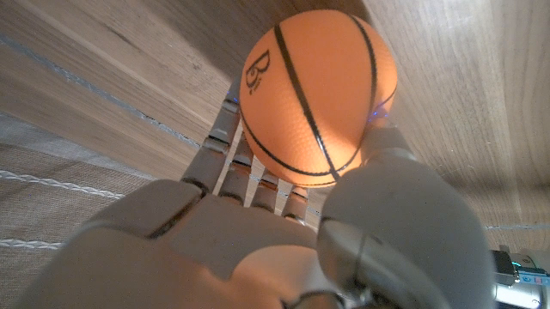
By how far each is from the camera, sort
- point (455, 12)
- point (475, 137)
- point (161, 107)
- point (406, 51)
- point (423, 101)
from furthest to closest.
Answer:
point (161, 107), point (475, 137), point (423, 101), point (406, 51), point (455, 12)

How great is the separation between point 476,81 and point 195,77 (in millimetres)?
230

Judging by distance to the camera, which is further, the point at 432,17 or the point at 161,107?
the point at 161,107

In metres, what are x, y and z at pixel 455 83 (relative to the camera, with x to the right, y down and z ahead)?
(0.134, -0.054, 0.145)

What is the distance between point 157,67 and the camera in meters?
0.18

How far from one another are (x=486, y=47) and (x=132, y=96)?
320mm

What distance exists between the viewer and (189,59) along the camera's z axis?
16.9 cm

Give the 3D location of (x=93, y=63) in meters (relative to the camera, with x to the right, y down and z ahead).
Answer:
(-0.189, -0.093, 0.197)

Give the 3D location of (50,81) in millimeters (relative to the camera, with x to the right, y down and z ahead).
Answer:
(-269, -88, 227)

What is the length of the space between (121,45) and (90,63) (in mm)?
57

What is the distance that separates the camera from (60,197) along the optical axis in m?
0.38

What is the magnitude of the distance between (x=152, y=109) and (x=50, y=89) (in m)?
0.13

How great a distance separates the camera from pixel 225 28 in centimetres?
14.2

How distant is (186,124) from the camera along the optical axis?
0.25 meters

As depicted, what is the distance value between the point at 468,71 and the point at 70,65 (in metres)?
0.36

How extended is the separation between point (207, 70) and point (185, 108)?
0.07 meters

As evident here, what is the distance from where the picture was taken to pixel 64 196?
384 mm

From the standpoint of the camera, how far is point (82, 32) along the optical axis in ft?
0.57

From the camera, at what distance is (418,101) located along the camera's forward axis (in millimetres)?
162

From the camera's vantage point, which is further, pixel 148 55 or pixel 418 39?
pixel 148 55

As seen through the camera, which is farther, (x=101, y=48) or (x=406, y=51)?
(x=101, y=48)

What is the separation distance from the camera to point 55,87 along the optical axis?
236 mm

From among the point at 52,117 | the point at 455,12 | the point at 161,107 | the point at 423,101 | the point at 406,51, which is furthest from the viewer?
the point at 52,117
